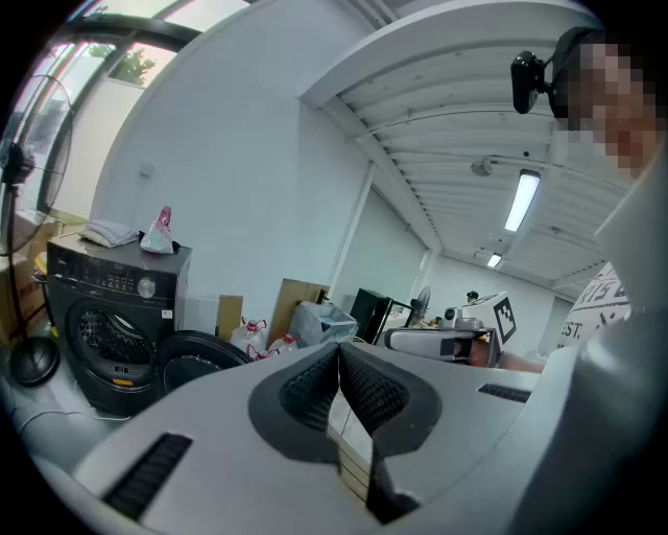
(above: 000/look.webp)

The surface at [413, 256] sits 3.9 m from the camera.
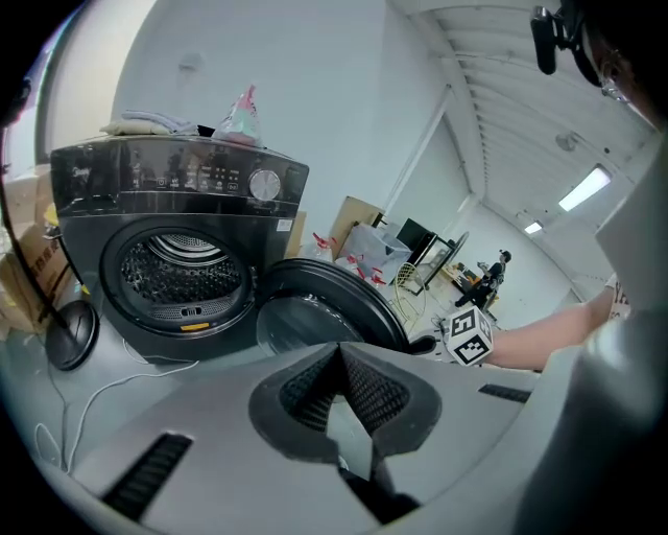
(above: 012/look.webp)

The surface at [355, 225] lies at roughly 1.6 m from the camera.
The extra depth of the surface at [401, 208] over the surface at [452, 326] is 1.8 m.
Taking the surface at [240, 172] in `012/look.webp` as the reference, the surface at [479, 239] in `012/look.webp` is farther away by 3.6 m.
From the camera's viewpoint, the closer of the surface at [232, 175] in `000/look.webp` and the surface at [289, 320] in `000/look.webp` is the surface at [232, 175] in `000/look.webp`.
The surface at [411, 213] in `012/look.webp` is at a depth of 2.3 m.
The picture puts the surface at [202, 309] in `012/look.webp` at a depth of 0.4 m.
